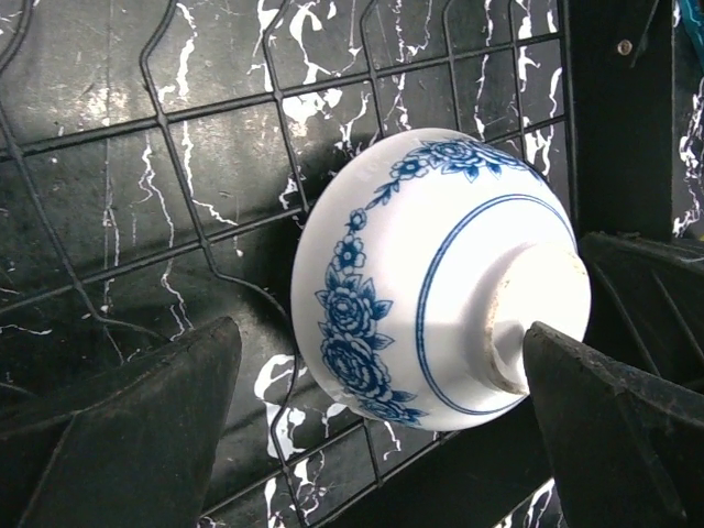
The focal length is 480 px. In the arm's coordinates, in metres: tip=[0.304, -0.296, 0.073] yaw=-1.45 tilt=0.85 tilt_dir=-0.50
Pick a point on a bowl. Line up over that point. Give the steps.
Bowl: pixel (436, 264)
Where the gripper would land: (379, 325)
Gap right in the image ~ 0.008 m
Gap up in the image ~ 0.022 m
Image right, in the arm's axes = (cos(yaw), sin(yaw)) = (cos(-1.45), sin(-1.45)) = (0.121, -0.993)
Image up, in the arm's axes = (-sin(yaw), cos(yaw)) = (0.993, 0.121)
Move = gap right * image right + gap up * image up = 0.008 * (0.121, -0.993) + 0.022 * (0.993, 0.121) = (0.023, -0.005) m
New position = tip + move = (0.304, -0.296) + (0.023, -0.005) = (0.327, -0.301) m
Length of the move = sqrt(0.023**2 + (-0.005)**2) = 0.024 m
Lined up already (within 0.02 m)? 0.024 >= 0.02, so no
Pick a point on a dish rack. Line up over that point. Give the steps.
Dish rack: pixel (12, 164)
Where the gripper would land: (379, 325)
Gap right in the image ~ -0.091 m
Gap up in the image ~ 0.049 m
Image right, in the arm's axes = (cos(yaw), sin(yaw)) = (cos(-1.45), sin(-1.45)) = (0.121, -0.993)
Image up, in the arm's axes = (-sin(yaw), cos(yaw)) = (0.993, 0.121)
Move = gap right * image right + gap up * image up = -0.091 * (0.121, -0.993) + 0.049 * (0.993, 0.121) = (0.038, 0.096) m
New position = tip + move = (0.304, -0.296) + (0.038, 0.096) = (0.342, -0.200) m
Length of the move = sqrt(0.038**2 + 0.096**2) = 0.103 m
Lined up already (within 0.02 m)? 0.103 >= 0.02, so no
